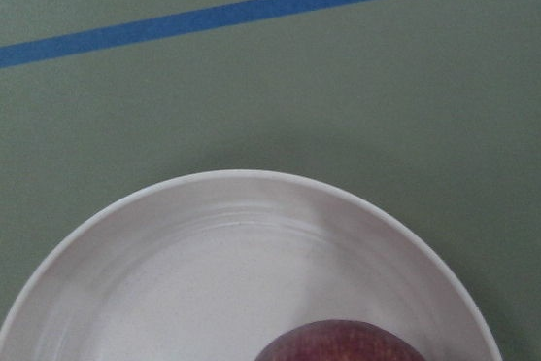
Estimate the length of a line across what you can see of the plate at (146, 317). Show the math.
Physical size ≈ 17.0 cm
Opposite edges: (20, 292), (466, 292)
Size in pixels = 466 - 20 = 446 px
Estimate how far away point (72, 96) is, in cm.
20.8
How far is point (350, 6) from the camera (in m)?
0.200
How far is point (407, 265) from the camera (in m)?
0.175
